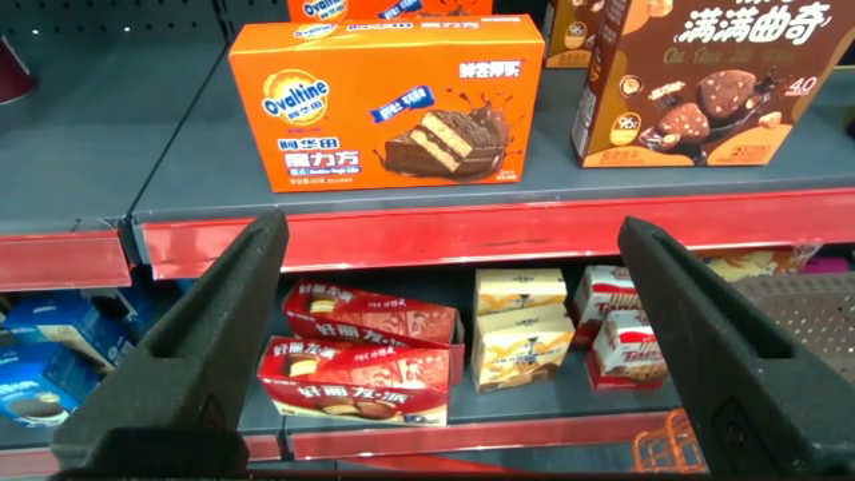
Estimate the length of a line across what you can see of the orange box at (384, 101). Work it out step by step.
True size ≈ 17.0 cm
Endpoints: (244, 108), (536, 95)
Apparent size = √((536 − 244)² + (108 − 95)²) = 292 px
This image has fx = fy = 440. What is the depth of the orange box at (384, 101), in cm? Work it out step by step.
Distance from the camera = focal length × true size ÷ apparent size = 440 × 17.0 ÷ 292 = 25.6 cm
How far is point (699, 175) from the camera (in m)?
0.311
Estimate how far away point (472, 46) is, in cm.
23.1
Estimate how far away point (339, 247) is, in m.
0.300
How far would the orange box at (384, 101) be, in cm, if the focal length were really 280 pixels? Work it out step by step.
Distance from the camera = focal length × true size ÷ apparent size = 280 × 17.0 ÷ 292 = 16.3 cm
